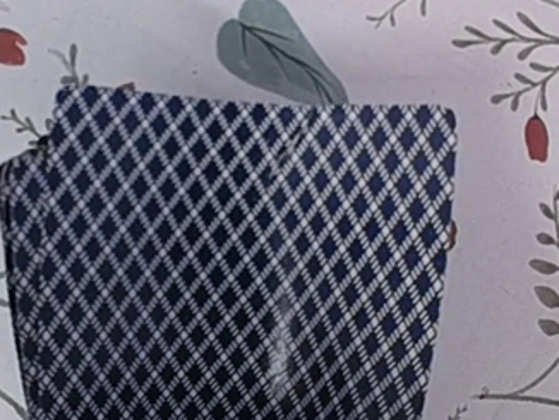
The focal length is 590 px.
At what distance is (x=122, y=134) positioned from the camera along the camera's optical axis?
0.069 metres

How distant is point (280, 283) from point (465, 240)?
0.059 m

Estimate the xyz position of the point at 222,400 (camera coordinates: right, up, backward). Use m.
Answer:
(-0.007, -0.024, -0.072)

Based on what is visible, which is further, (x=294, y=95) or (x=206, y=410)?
(x=294, y=95)

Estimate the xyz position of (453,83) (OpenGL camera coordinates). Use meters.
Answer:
(0.037, 0.026, -0.117)

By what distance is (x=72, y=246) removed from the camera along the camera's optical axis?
0.228ft

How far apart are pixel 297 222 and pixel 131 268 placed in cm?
2.1

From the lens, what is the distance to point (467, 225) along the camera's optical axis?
0.380 ft

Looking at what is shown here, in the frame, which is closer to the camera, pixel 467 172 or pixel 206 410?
pixel 206 410

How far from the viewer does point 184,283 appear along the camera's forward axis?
0.071 m

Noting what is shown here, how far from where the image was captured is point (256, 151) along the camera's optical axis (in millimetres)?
71

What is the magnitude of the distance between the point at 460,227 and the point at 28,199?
0.083 metres

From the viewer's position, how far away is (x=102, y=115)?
0.068 m

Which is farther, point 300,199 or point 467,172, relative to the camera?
point 467,172

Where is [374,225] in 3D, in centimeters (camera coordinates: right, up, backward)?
(1.2, -0.2, -7.1)

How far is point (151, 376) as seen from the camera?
0.234 ft

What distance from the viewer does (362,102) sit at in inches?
4.52

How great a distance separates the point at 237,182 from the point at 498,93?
0.074 meters

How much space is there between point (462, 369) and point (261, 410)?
2.32 inches

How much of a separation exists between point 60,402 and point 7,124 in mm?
61

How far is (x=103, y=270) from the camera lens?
0.070 metres
